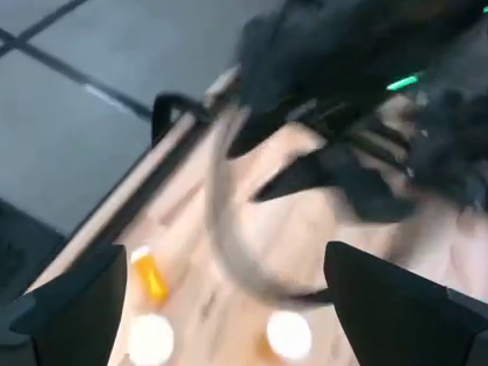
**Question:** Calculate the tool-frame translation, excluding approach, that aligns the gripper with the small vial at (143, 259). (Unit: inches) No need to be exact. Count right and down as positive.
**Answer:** (-3, 7)

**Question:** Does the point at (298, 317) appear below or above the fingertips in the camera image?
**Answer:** below

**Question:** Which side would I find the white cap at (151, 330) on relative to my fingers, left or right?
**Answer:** left

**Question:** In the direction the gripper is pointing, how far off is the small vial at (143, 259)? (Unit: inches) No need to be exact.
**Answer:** 13

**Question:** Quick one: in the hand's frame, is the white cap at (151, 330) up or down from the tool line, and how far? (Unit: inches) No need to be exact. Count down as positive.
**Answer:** 8

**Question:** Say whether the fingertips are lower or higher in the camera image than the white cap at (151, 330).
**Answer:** higher

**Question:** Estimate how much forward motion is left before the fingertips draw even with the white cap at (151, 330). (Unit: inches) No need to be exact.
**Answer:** 8

